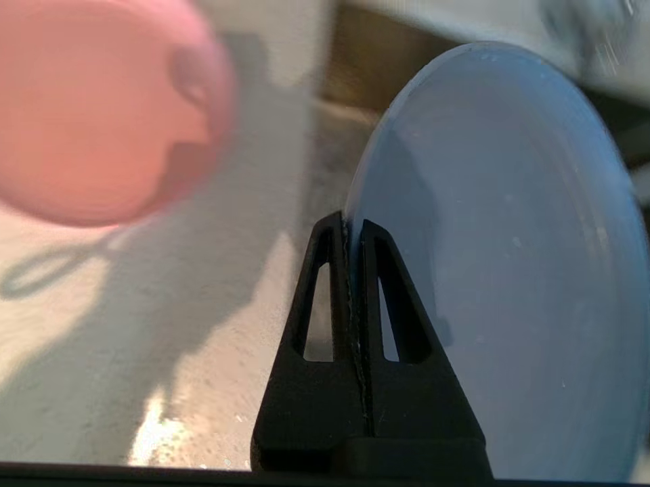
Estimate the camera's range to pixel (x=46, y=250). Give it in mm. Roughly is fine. approx. 300 millimetres
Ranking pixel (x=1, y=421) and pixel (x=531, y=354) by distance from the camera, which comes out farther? pixel (x=1, y=421)
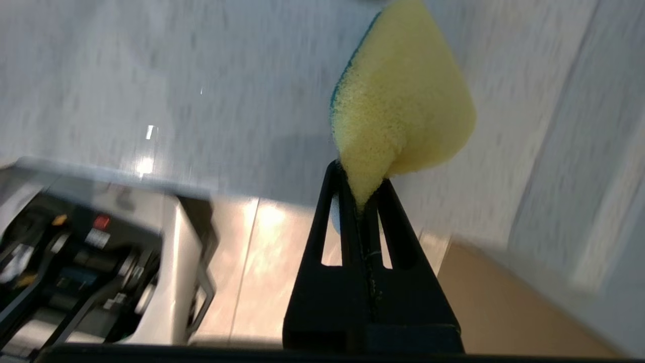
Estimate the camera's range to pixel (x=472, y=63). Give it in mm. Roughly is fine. approx. 160 millimetres
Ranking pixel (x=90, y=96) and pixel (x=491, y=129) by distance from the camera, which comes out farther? pixel (x=491, y=129)
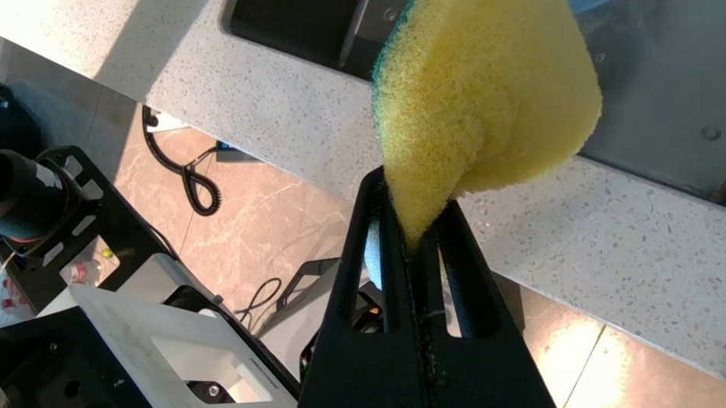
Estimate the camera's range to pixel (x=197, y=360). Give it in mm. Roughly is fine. approx. 408 millimetres
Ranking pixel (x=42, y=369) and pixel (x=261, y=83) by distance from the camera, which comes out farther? pixel (x=261, y=83)
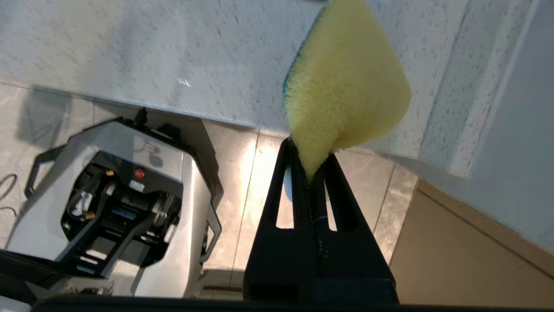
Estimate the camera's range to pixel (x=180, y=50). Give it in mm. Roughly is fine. approx. 206 millimetres
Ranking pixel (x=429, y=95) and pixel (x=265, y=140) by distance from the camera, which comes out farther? pixel (x=265, y=140)
